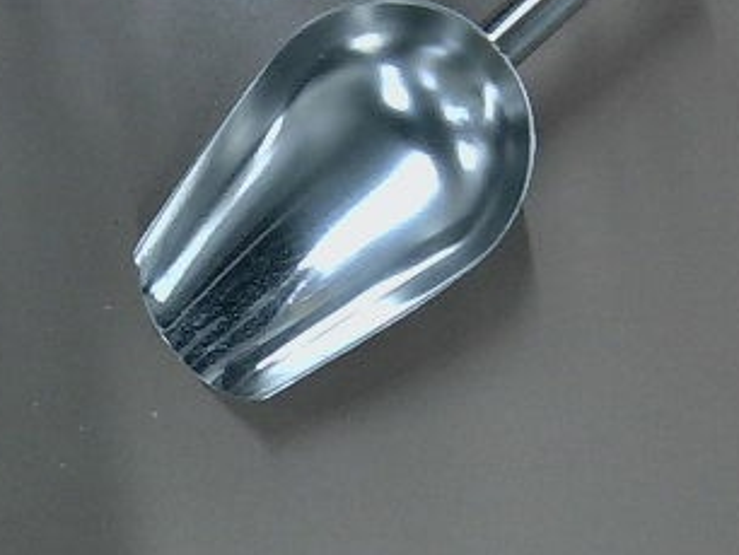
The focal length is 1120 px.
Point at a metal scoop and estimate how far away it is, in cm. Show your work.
Pixel: (361, 177)
Opposite edges: (349, 5), (530, 171)
Span in the image = √((530 - 349)² + (171 - 5)²) = 246 px
Actual span ≈ 8.1 cm
Distance from the camera = focal length · actual span / span in the image = 1120 · 8.1 / 246 = 36.9 cm
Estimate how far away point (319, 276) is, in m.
0.372
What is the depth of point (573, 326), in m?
0.397
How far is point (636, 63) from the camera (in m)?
0.400
